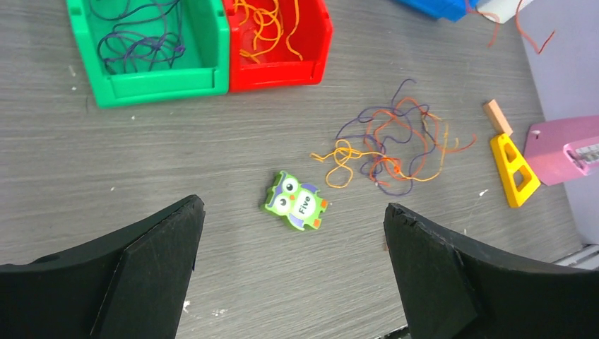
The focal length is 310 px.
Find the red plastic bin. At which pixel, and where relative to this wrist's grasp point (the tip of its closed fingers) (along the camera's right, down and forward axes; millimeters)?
(275,70), offset (-23, -128, 188)

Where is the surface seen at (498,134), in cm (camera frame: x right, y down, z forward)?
(38.0, -6.8, 57.9)

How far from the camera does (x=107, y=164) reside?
0.936ft

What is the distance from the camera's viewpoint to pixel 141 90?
0.907ft

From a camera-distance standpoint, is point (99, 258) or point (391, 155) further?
point (391, 155)

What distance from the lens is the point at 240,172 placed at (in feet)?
1.12

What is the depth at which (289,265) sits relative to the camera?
0.34 meters

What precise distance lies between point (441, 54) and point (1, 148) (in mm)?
620

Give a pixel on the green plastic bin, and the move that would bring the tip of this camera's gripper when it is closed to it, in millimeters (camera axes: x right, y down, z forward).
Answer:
[162,80], offset (-123, -101, 132)

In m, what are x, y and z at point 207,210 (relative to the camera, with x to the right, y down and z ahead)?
(-0.096, 0.041, 0.317)

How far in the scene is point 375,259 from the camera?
398 mm

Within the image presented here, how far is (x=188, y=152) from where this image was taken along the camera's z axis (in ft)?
1.05

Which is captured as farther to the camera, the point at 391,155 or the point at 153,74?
the point at 391,155

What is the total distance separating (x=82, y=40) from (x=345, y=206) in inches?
12.34

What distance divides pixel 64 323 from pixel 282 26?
405 millimetres

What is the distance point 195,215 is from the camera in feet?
0.45

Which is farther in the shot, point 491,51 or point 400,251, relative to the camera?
point 491,51

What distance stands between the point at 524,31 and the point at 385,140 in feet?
1.86

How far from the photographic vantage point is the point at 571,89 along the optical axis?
0.67 m
